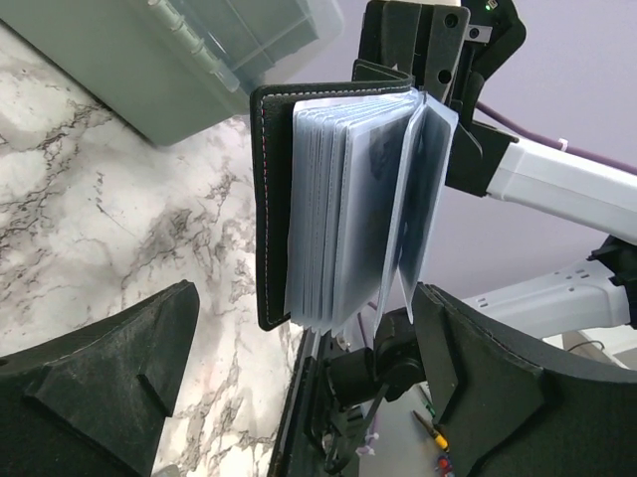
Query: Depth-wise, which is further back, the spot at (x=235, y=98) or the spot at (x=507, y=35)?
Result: the spot at (x=235, y=98)
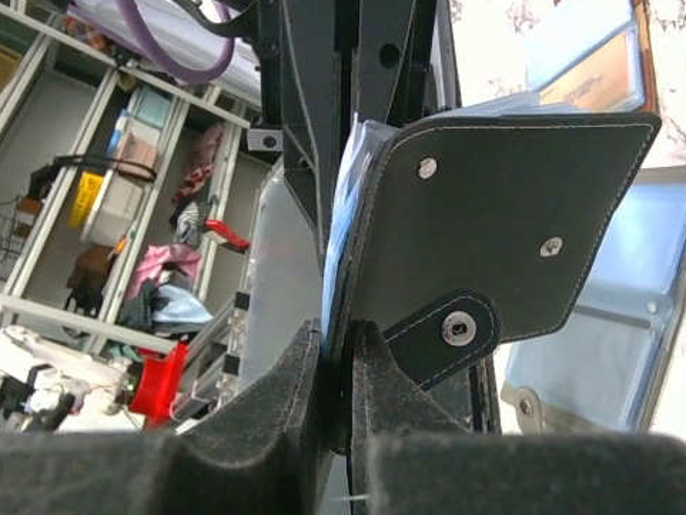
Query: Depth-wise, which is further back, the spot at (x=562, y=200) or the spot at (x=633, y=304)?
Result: the spot at (x=633, y=304)
